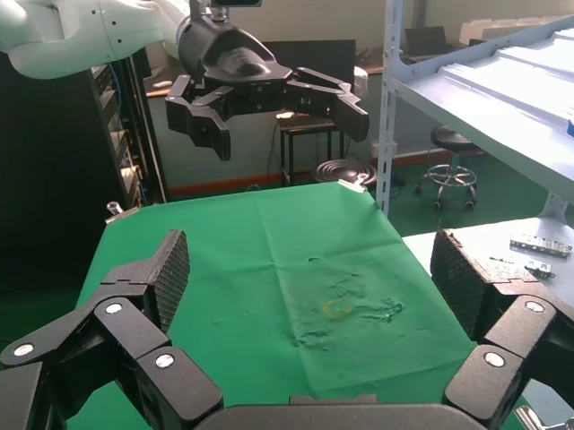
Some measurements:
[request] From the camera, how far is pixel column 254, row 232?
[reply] The camera is 76.2 cm from pixel column 254, row 232.
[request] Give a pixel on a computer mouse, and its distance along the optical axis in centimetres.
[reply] I can't spot any computer mouse.
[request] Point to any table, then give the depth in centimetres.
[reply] column 266, row 270, 66.5 cm
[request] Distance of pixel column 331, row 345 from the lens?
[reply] It's 52.2 cm away.
